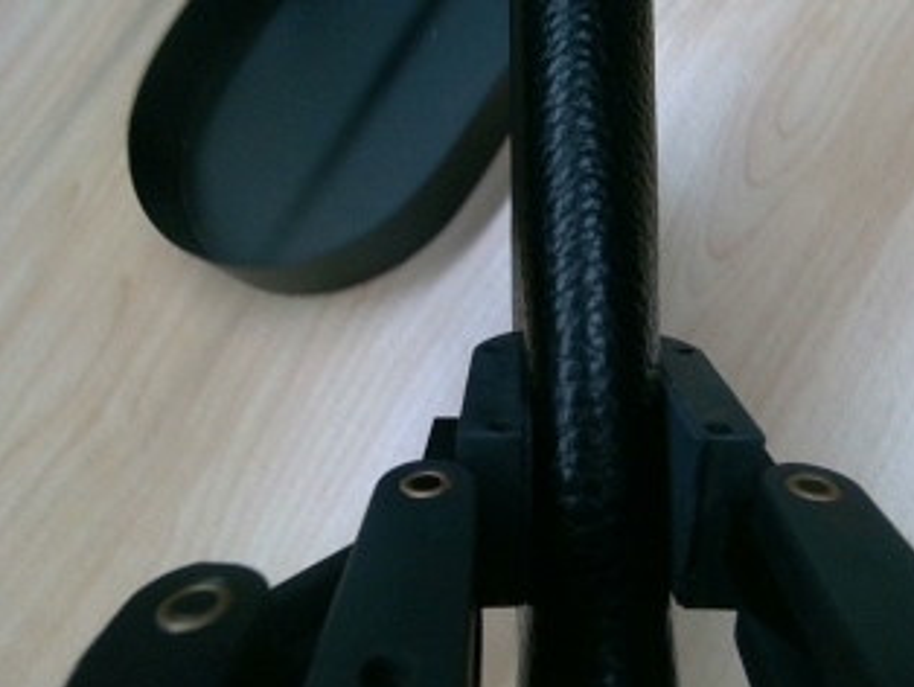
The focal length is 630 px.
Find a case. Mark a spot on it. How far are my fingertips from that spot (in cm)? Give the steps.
Where the fingertips would meet: pixel (575, 391), depth ~ 11.4 cm
Case: pixel (583, 219), depth ~ 9.1 cm
Ahead = object depth - fingertip depth = 9.1 - 11.4 = -2.3 cm
Right of the fingertips ~ -0.1 cm
Down from the fingertips ~ -2.6 cm
Total distance = sqrt(ahead**2 + right**2 + down**2) = sqrt((-2.3)**2 + (-0.1)**2 + (-2.6)**2) = 3.5 cm
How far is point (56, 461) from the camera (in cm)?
26.4
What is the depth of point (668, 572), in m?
0.086
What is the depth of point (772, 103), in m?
0.227
